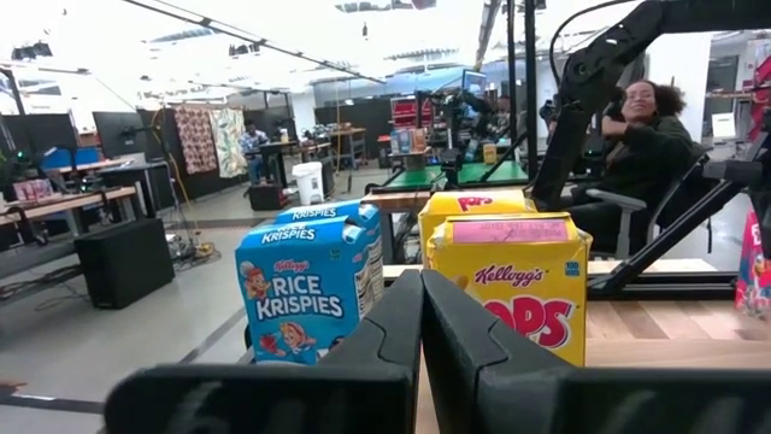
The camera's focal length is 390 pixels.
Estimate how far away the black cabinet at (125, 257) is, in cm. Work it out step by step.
Actual size ≈ 63.8 cm
Endpoints: (115, 225), (138, 299)
Apparent size = √((138 − 115)² + (299 − 225)²) = 77 px
Distance from the camera = focal length × actual size ÷ apparent size = 390 × 63.8 ÷ 77 = 323.1 cm
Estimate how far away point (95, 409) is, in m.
1.938
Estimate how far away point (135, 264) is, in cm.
323.6
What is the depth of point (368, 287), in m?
0.244
